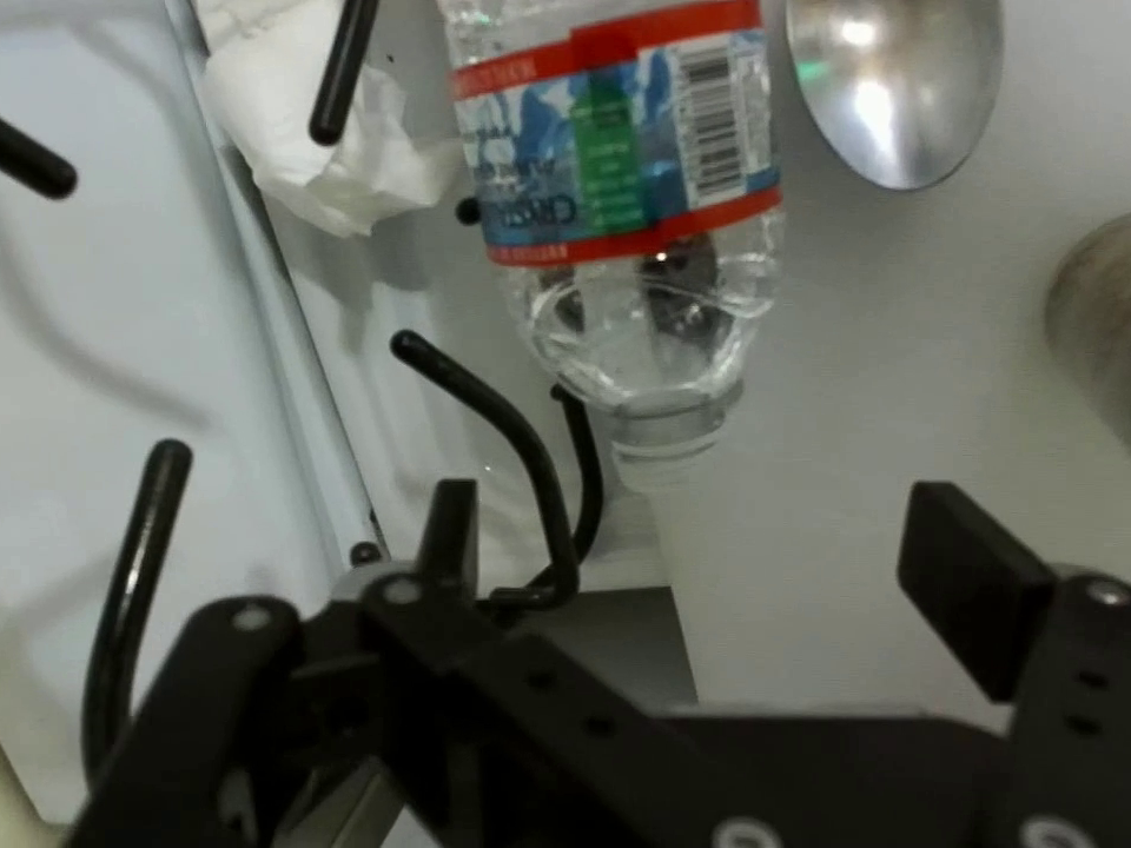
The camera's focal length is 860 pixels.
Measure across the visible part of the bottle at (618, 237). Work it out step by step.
True span ≈ 6.1 cm
Edge pixels: (488, 250), (782, 221)
Apparent span = √((782 - 488)² + (250 - 221)²) = 295 px
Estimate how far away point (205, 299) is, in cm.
25.5
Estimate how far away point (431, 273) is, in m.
0.266
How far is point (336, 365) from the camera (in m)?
0.285
